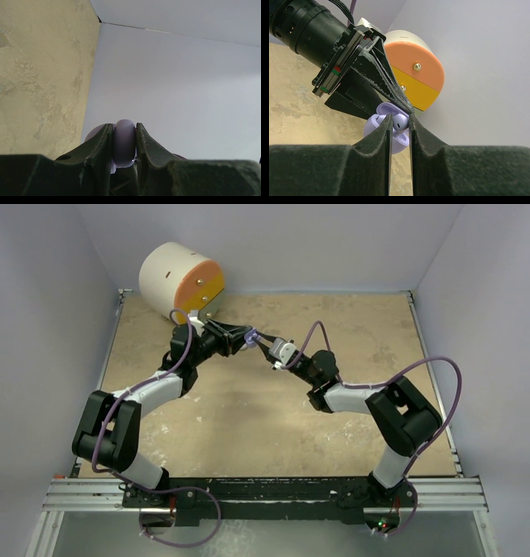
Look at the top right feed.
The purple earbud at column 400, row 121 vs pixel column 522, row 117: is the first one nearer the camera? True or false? True.
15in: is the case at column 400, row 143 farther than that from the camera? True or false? False.
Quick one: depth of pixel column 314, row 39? It's 15.5cm away.
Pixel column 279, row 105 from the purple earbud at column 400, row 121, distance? Roughly 34.6cm in a straight line.
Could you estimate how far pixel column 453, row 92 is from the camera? About 54.7cm.
